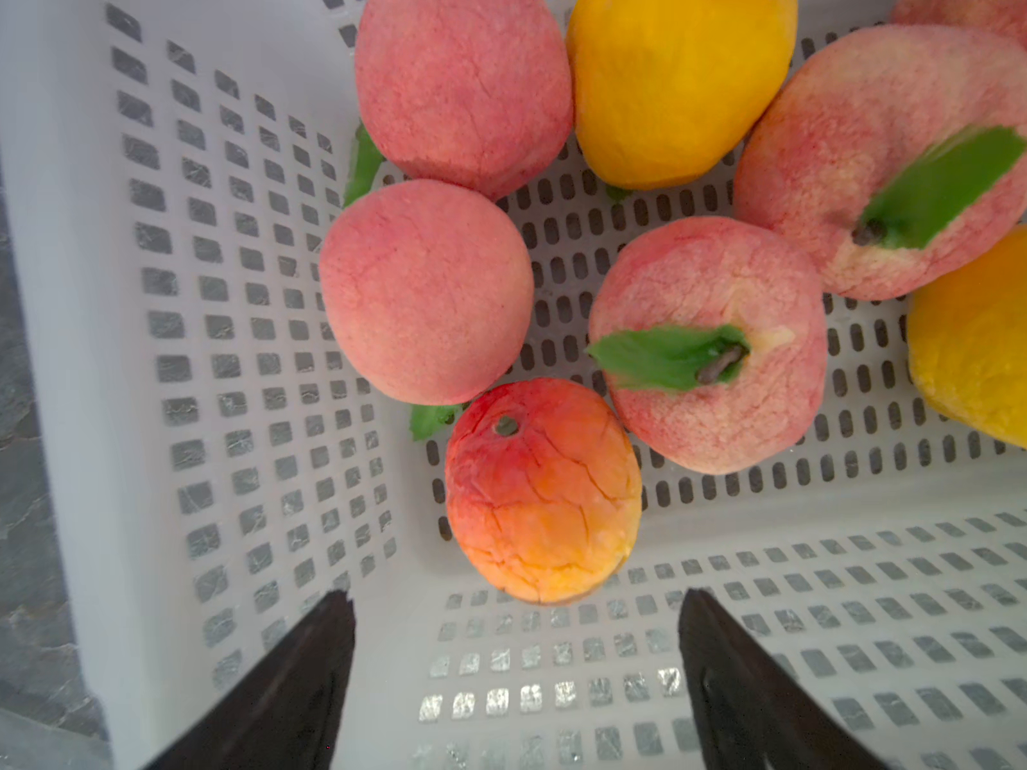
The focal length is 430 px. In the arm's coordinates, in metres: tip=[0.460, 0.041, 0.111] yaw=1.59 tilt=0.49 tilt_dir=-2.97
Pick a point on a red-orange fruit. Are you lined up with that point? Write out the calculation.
Red-orange fruit: at (543, 493)
Where the gripper would land: (522, 573)
Error right in the picture ≈ 0.005 m
Error up in the picture ≈ 0.021 m
Picture right, in the arm's axes = (cos(yaw), sin(yaw)) = (cos(1.59), sin(1.59)) = (-0.019, 1.000)
Picture up, in the arm's axes = (-sin(yaw), cos(yaw)) = (-1.000, -0.019)
Move = error right × picture right + error up × picture up = 0.005 × (-0.019, 1.000) + 0.021 × (-1.000, -0.019) = (-0.021, 0.005) m
New position = tip + move = (0.460, 0.041) + (-0.021, 0.005) = (0.439, 0.046) m
Distance to move = √((-0.021)² + 0.005²) = 0.022 m
Lined up (within 0.02 m)? 0.022 ≥ 0.02, so no
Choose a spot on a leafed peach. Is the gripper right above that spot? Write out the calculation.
Leafed peach: at (708, 346)
Where the gripper would land: (522, 573)
Error right in the picture ≈ 0.050 m
Error up in the picture ≈ 0.059 m
Picture right, in the arm's axes = (cos(yaw), sin(yaw)) = (cos(1.59), sin(1.59)) = (-0.019, 1.000)
Picture up, in the arm's axes = (-sin(yaw), cos(yaw)) = (-1.000, -0.019)
Move = error right × picture right + error up × picture up = 0.050 × (-0.019, 1.000) + 0.059 × (-1.000, -0.019) = (-0.060, 0.049) m
New position = tip + move = (0.460, 0.041) + (-0.060, 0.049) = (0.400, 0.090) m
Distance to move = √((-0.060)² + 0.049²) = 0.077 m
Lined up (within 0.02 m)? 0.077 ≥ 0.02, so no
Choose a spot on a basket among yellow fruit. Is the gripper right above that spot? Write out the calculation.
Basket among yellow fruit: at (673, 81)
Where the gripper would land: (522, 573)
Error right in the picture ≈ 0.041 m
Error up in the picture ≈ 0.127 m
Picture right, in the arm's axes = (cos(yaw), sin(yaw)) = (cos(1.59), sin(1.59)) = (-0.019, 1.000)
Picture up, in the arm's axes = (-sin(yaw), cos(yaw)) = (-1.000, -0.019)
Move = error right × picture right + error up × picture up = 0.041 × (-0.019, 1.000) + 0.127 × (-1.000, -0.019) = (-0.128, 0.039) m
New position = tip + move = (0.460, 0.041) + (-0.128, 0.039) = (0.332, 0.080) m
Distance to move = √((-0.128)² + 0.039²) = 0.134 m
Lined up (within 0.02 m)? 0.134 ≥ 0.02, so no
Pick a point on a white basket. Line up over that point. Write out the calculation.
White basket: at (94, 332)
Where the gripper would land: (522, 573)
Error right in the picture ≈ -0.094 m
Error up in the picture ≈ 0.059 m
Picture right, in the arm's axes = (cos(yaw), sin(yaw)) = (cos(1.59), sin(1.59)) = (-0.019, 1.000)
Picture up, in the arm's axes = (-sin(yaw), cos(yaw)) = (-1.000, -0.019)
Move = error right × picture right + error up × picture up = -0.094 × (-0.019, 1.000) + 0.059 × (-1.000, -0.019) = (-0.057, -0.095) m
New position = tip + move = (0.460, 0.041) + (-0.057, -0.095) = (0.403, -0.054) m
Distance to move = √((-0.057)² + (-0.095)²) = 0.111 m
Lined up before moving (within 0.02 m)? 0.111 ≥ 0.02, so no
